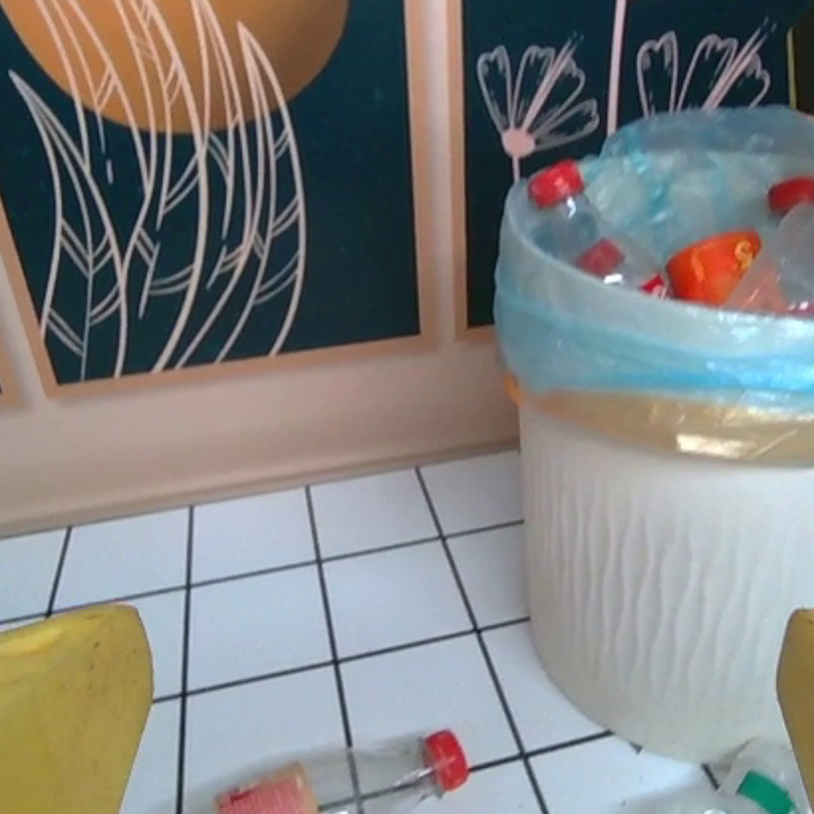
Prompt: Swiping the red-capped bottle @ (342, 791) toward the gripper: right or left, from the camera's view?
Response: Right.

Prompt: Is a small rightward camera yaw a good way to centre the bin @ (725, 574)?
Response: Yes.

